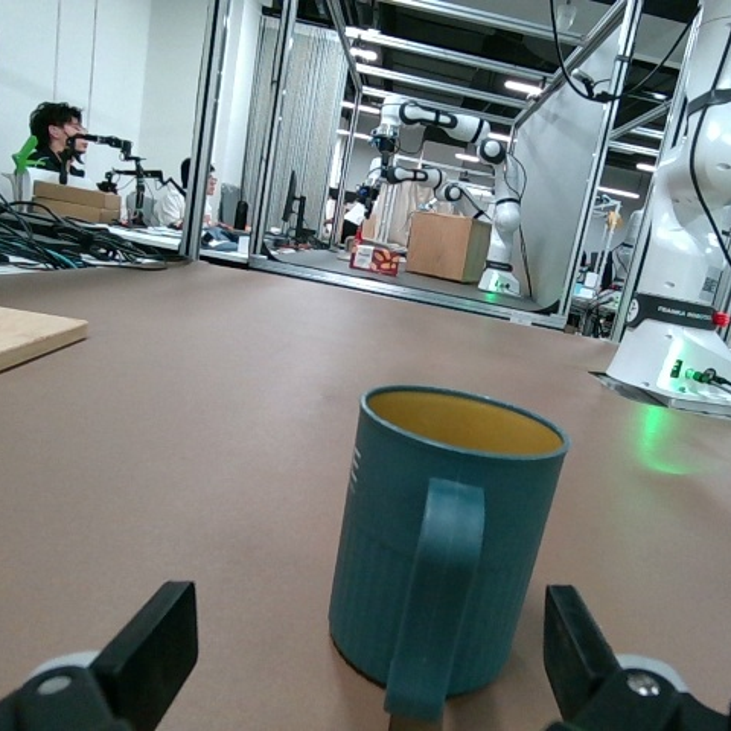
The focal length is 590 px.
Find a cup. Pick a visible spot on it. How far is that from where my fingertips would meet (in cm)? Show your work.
Where the fingertips would meet: at (372, 594), depth: about 16.4 cm
Cup: at (454, 468), depth: about 18.5 cm
Ahead = object depth - fingertip depth = 18.5 - 16.4 = 2.1 cm
Right of the fingertips: about 2.4 cm
Down from the fingertips: about -3.2 cm
Total distance = sqrt(ahead^2 + right^2 + down^2) = sqrt(2.1^2 + 2.4^2 + (-3.2)^2) = 4.5 cm
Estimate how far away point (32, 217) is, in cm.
128.2
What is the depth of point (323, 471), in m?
0.386
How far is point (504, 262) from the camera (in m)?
2.791
